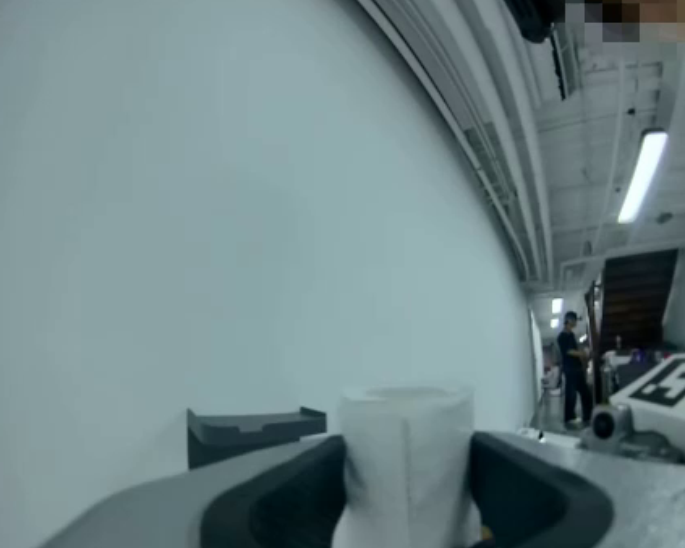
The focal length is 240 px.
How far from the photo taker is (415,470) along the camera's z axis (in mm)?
62

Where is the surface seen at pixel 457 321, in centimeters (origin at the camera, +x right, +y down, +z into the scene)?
(44.8, 18.1, 87.2)

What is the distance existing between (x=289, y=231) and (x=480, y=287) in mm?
1158

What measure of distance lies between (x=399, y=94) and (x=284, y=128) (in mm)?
792

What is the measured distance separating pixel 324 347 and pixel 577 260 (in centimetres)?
348.9

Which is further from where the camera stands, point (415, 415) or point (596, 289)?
point (596, 289)

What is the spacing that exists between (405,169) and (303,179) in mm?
487

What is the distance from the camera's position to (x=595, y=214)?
173.6 cm

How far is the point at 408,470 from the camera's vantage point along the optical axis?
0.06m

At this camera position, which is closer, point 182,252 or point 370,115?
point 182,252

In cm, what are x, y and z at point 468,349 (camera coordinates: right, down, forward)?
(53.4, 31.5, 91.1)

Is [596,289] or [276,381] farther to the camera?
[596,289]

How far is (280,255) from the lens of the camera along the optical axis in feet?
1.30

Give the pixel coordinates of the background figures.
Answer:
[575, 367]

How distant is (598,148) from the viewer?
124.4cm

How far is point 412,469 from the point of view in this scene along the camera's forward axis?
0.06 meters

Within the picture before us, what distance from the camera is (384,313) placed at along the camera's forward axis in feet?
1.82

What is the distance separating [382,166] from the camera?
2.306ft
